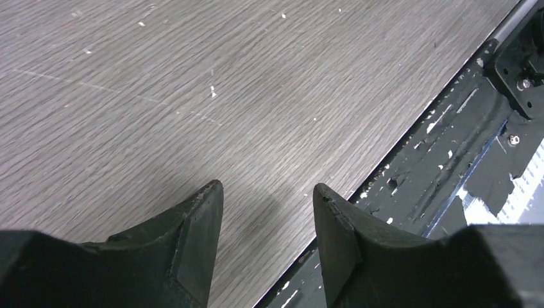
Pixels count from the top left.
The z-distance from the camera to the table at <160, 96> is 6 in.
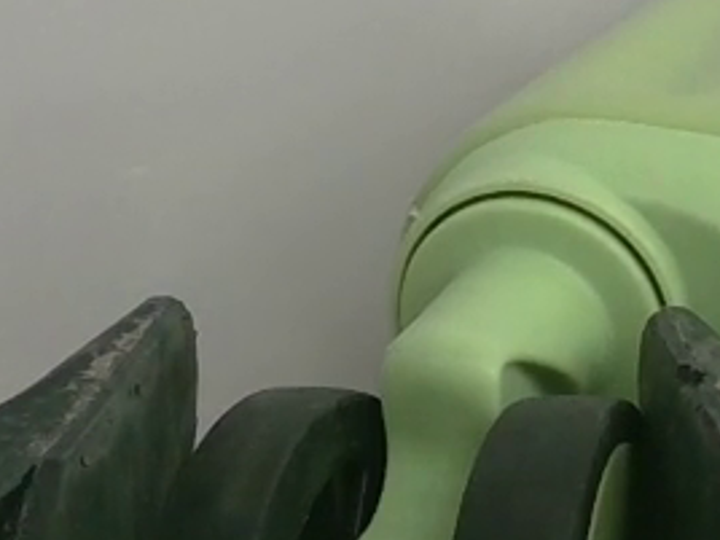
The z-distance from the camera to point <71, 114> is 18 in.
